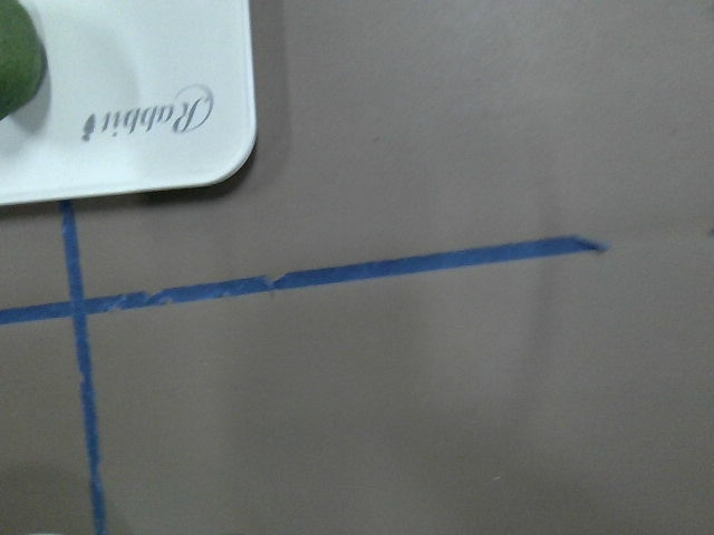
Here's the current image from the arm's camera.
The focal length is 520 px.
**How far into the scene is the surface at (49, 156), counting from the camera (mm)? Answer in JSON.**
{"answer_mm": 326}

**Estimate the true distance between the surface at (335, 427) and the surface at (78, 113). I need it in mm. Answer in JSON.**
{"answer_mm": 252}

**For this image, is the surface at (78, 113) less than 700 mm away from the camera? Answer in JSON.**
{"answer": true}

